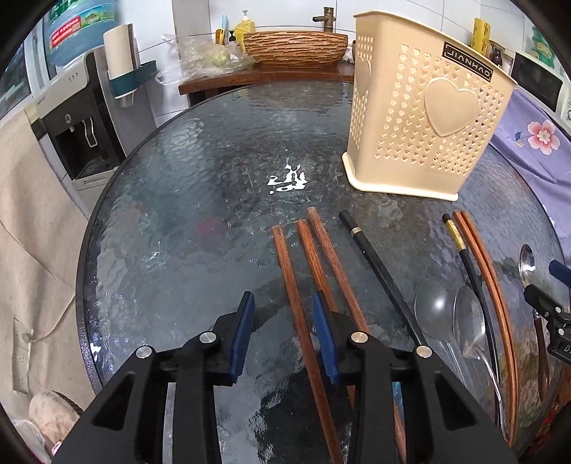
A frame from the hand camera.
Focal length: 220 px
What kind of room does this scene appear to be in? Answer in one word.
Kitchen
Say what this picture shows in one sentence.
A round dark table holds several chopsticks, metal spoons and a cream perforated container with a heart shape on it, with black gripper fingers at the bottom of the view.
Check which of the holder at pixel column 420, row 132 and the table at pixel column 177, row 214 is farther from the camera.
The table
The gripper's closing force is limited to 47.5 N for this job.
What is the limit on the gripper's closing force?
47.5 N
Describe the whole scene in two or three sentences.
Brown and black chopsticks and some metal spoons are laid out on a glossy dark round table in front of a cream perforated container. Behind it are a water dispenser, a woven basket and a plastic bag. Black gripper fingers reach in from the bottom edge, and a purple cloth with a pink flower is at the right.
